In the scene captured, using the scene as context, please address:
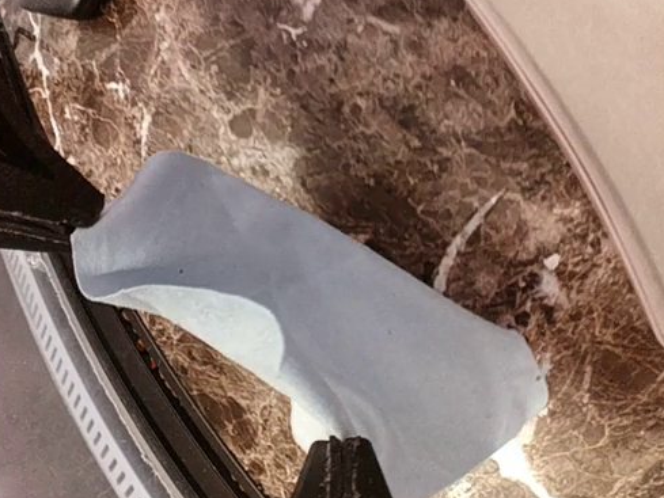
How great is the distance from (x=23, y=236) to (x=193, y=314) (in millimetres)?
47

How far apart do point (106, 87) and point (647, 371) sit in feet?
1.11

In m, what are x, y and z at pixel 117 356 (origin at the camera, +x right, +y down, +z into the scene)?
(-0.136, 0.069, 0.270)

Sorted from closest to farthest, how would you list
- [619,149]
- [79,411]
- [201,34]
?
[619,149] → [201,34] → [79,411]

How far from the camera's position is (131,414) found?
0.26 meters

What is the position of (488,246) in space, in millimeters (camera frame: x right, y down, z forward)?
(57, -1, 163)

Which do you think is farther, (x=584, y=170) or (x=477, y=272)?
(x=477, y=272)

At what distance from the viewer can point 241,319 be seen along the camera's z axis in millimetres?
107

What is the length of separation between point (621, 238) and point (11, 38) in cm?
56.3

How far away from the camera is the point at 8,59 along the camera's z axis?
379 millimetres

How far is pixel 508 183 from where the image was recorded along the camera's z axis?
0.520 ft

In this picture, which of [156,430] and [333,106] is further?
[156,430]

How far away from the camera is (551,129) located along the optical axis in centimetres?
14.7

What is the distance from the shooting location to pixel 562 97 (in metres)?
0.14

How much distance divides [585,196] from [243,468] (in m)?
0.20

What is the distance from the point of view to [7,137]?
0.11 m

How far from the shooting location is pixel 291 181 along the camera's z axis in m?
0.20

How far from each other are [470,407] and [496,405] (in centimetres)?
1.3

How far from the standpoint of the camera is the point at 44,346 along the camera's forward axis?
317 mm

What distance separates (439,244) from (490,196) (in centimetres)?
2.7

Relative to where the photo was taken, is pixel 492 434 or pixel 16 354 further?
pixel 16 354

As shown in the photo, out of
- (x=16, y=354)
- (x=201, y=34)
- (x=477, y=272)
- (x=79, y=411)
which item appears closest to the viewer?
(x=477, y=272)

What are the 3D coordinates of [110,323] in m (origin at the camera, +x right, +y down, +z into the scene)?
(-0.141, 0.049, 0.273)
